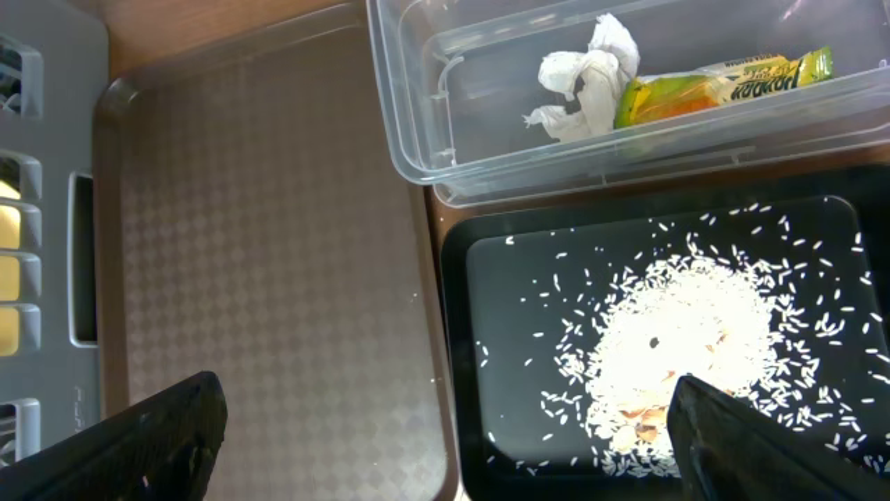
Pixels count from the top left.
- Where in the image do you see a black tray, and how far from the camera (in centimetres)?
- (466, 347), 32.1 centimetres
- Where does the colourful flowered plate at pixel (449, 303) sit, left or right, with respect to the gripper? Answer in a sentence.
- I don't see a colourful flowered plate.
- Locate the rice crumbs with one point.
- (683, 334)
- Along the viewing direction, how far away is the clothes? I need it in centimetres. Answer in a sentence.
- The camera can't see the clothes from here.
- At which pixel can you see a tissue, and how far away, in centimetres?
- (590, 80), 28.6 centimetres
